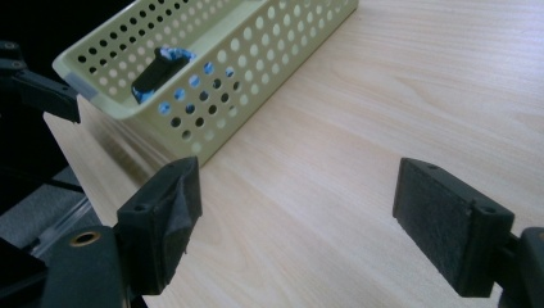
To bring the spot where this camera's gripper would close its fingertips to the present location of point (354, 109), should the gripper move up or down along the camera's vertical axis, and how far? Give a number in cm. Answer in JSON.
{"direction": "up", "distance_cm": 4.6}

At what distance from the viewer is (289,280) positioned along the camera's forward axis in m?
0.17

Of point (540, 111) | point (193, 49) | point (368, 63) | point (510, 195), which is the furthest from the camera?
point (193, 49)

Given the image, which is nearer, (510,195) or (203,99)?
(510,195)

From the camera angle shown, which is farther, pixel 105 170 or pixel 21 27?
pixel 21 27

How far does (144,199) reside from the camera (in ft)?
0.23

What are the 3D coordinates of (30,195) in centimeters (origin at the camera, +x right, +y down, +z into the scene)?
(-121.2, 20.6, 139.1)

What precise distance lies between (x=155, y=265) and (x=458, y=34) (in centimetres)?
29.5

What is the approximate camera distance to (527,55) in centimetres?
20.8

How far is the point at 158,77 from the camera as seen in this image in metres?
0.31

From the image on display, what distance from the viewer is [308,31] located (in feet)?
0.89

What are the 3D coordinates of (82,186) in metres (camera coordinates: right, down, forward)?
(-0.195, 0.033, 0.287)

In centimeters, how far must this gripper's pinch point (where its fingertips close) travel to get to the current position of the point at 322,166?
10.2

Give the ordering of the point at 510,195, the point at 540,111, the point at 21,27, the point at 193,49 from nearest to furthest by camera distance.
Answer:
the point at 510,195, the point at 540,111, the point at 193,49, the point at 21,27

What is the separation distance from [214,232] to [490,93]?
0.740 feet

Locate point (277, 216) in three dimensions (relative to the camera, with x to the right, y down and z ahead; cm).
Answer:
(0.5, 4.4, 19.8)

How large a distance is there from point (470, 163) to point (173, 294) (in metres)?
0.21

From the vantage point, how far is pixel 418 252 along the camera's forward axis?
15.6 cm

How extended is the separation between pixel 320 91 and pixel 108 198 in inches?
8.82

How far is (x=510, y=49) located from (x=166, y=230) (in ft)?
0.92

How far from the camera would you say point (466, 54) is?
22.8 cm

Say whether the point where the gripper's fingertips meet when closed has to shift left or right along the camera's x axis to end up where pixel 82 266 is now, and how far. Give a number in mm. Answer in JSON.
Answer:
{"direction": "left", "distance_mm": 46}

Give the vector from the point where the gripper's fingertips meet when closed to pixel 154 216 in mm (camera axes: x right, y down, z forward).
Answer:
(-36, 6, -48)

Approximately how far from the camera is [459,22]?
0.827ft

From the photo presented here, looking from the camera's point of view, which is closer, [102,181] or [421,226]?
[421,226]

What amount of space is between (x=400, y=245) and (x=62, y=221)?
4.816 ft

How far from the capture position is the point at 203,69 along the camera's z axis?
205mm
